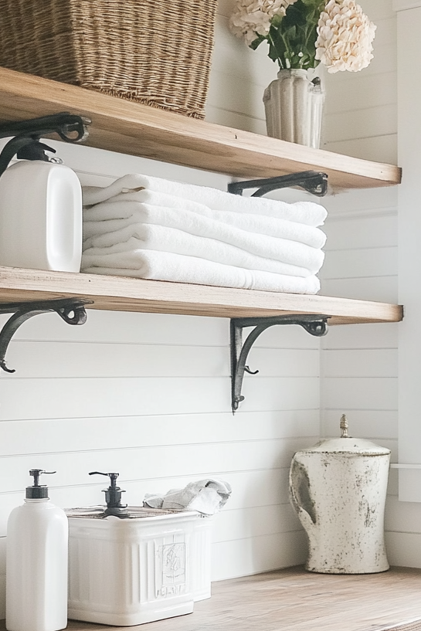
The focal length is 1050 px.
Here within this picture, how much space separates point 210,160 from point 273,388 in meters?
0.60

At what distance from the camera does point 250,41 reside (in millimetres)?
2333

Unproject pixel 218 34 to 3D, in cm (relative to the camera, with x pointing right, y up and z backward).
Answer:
(2, 62, -233)

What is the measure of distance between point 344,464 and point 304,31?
3.10ft

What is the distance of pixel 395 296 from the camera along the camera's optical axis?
2502mm

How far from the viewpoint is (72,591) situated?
177 centimetres

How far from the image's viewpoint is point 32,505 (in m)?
1.65

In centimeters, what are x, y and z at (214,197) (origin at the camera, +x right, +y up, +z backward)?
(1, 21, -192)

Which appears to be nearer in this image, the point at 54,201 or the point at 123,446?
the point at 54,201

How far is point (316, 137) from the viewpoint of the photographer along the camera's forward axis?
2.30 m

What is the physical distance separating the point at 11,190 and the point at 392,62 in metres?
1.23

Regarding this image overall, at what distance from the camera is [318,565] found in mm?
2351

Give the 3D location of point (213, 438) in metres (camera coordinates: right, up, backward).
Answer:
(0.01, -0.27, -2.26)

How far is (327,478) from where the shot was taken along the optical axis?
2.33 m

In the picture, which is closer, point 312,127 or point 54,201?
point 54,201

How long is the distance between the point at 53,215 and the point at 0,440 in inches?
16.5

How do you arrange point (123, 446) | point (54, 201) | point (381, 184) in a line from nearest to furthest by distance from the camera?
point (54, 201)
point (123, 446)
point (381, 184)

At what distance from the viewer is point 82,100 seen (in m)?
1.67

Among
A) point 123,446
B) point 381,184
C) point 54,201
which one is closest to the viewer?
point 54,201

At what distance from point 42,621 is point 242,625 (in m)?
0.33

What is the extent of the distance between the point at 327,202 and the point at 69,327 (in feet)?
3.07

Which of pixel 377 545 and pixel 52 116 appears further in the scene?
pixel 377 545

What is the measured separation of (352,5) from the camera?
2.25m
